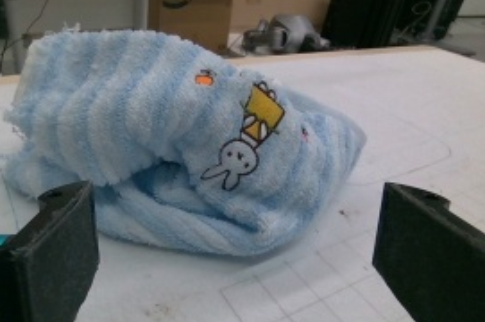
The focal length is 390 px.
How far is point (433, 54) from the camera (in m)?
0.585
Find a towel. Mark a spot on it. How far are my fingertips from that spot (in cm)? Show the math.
Where the fingertips would meet: at (231, 211), depth ≈ 11.4 cm
Towel: at (213, 154), depth ≈ 17.9 cm
Ahead = object depth − fingertip depth = 17.9 − 11.4 = 6.5 cm
Right of the fingertips ≈ -0.3 cm
Down from the fingertips ≈ -2.2 cm
Total distance = √(ahead² + right² + down²) = √(6.5² + (-0.3)² + (-2.2)²) = 6.9 cm
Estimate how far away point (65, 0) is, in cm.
164.8
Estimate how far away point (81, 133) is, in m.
0.177
